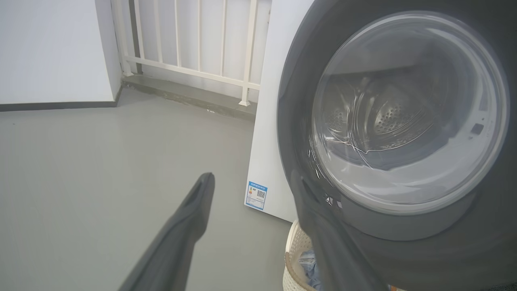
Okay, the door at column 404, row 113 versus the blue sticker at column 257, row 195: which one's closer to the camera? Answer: the door
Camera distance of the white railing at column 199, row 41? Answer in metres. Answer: 1.209 m
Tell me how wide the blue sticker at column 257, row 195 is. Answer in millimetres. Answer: 67 mm
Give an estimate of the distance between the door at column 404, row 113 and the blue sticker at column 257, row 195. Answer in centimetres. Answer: 46.7 cm
